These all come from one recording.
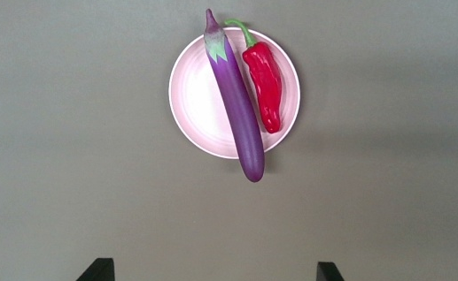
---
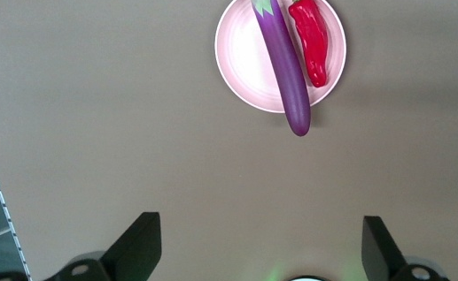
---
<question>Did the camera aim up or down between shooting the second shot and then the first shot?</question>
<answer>up</answer>
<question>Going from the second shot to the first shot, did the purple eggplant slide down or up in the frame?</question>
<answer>down</answer>
